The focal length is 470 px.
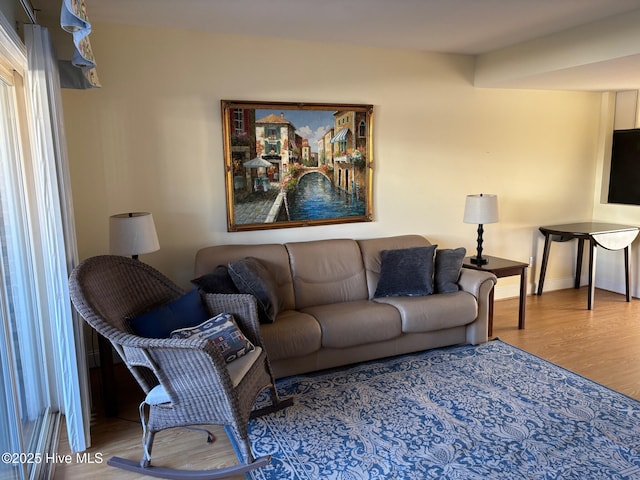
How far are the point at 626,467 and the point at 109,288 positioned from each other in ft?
8.85

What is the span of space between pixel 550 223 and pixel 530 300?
0.92 meters

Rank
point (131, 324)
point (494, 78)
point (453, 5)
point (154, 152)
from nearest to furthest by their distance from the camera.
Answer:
point (131, 324) → point (453, 5) → point (154, 152) → point (494, 78)

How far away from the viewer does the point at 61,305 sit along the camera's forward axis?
233cm

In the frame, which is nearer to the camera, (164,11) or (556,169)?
(164,11)

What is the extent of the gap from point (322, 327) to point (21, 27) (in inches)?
93.7

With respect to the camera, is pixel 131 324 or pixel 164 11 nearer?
pixel 131 324

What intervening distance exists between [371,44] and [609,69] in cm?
188

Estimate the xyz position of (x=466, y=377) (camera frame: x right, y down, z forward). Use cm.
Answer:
(99, 93, 317)

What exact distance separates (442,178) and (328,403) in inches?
101

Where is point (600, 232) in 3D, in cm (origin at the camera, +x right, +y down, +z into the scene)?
(275, -7, 460)

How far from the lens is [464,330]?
3.71 metres

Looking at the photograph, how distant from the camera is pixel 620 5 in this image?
2.96 metres

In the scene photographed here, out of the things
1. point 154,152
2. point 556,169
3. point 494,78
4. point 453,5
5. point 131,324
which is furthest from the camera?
point 556,169

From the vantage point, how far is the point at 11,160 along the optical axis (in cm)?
236

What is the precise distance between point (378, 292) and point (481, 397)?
1121 millimetres

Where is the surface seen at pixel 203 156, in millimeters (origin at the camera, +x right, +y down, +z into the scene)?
(-898, -644, 3609)

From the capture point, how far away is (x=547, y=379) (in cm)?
312

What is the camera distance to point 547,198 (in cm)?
512

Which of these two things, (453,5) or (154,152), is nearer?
(453,5)

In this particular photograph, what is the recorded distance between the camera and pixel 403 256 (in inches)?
149

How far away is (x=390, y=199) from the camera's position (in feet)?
14.2

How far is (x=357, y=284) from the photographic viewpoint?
380 centimetres
